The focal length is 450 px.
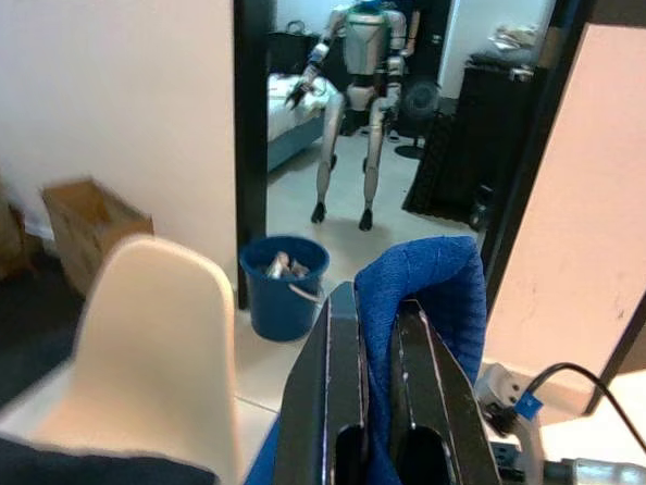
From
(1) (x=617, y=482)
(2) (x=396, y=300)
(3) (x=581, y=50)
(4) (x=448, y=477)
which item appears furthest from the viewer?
(3) (x=581, y=50)

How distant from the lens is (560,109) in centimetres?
97.3

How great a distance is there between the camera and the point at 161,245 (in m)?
0.59

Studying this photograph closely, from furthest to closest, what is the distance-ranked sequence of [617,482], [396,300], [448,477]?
[617,482] > [396,300] > [448,477]

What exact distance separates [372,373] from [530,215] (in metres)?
1.13

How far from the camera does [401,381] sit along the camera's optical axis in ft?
0.24

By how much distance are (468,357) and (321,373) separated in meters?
0.05

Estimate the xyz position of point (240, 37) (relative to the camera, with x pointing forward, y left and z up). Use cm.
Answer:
(113.1, 21.0, 52.3)

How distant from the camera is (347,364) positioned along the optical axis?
7.4cm

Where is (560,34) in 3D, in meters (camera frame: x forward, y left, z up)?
(0.953, -0.518, 0.455)

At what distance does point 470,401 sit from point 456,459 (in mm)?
11

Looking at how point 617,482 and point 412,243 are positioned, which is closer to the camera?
point 412,243

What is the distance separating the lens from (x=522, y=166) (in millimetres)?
1058

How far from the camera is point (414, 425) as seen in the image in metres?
0.07

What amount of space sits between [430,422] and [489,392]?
37.5 cm

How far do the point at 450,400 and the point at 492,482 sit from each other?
0.040 feet

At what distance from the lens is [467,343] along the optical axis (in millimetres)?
108

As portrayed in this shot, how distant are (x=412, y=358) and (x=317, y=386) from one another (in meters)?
0.02

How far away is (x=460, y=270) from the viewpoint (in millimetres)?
100

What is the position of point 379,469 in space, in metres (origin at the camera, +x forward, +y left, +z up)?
(0.069, -0.009, -0.035)

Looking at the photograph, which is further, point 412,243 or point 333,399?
point 412,243

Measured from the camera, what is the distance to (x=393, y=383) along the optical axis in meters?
0.07

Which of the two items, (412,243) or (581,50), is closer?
(412,243)
